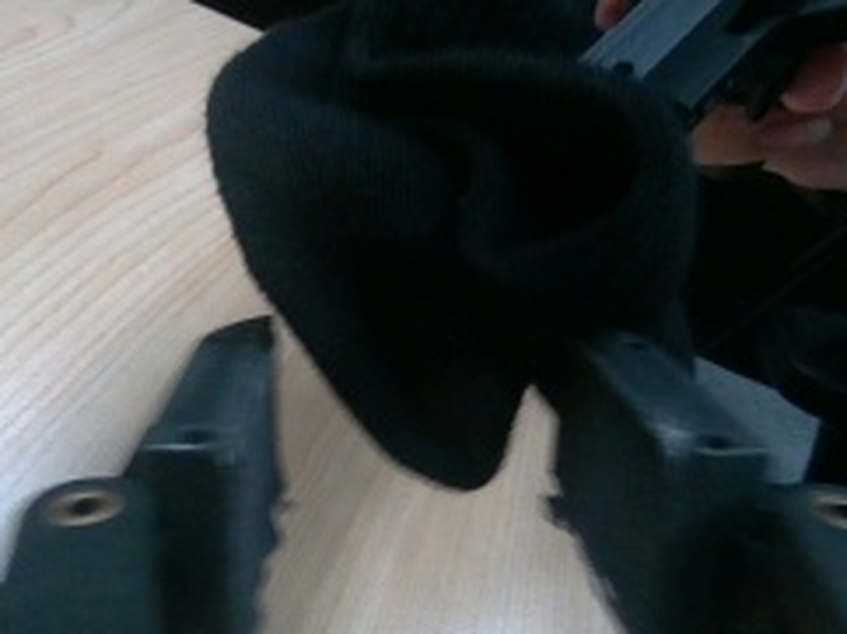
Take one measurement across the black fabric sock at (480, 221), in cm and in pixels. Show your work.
True size ≈ 5.4 cm
Opposite edges: (339, 4), (560, 345)
Size in pixels = √((560 - 339)² + (345 - 4)²) = 406 px
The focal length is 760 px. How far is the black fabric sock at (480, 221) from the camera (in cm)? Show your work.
Depth = focal length × true size / size in pixels = 760 × 5.4 / 406 = 10.1 cm
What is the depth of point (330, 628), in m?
0.189
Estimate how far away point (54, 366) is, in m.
0.226
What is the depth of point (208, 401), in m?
0.085
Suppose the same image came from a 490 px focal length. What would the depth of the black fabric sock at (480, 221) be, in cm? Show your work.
Depth = focal length × true size / size in pixels = 490 × 5.4 / 406 = 6.5 cm
